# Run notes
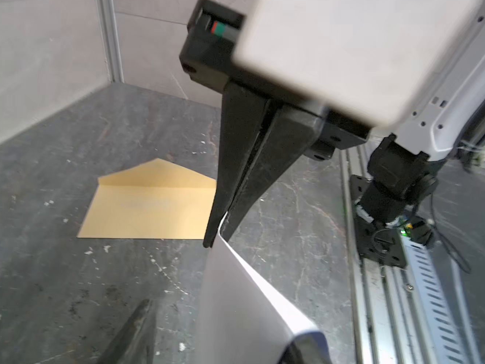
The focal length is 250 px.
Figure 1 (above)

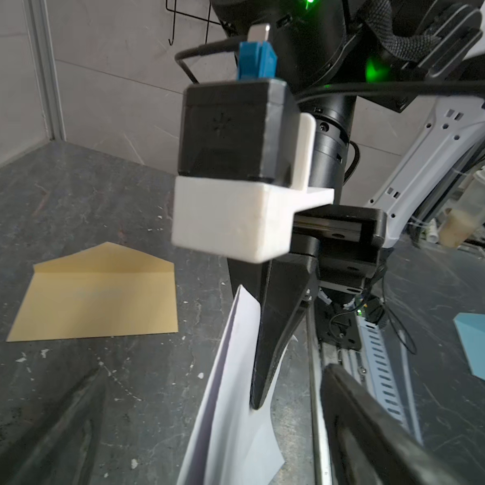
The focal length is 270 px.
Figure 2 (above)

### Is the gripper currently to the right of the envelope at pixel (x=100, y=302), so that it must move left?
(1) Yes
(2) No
1

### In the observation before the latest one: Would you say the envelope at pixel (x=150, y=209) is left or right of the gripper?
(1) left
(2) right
1

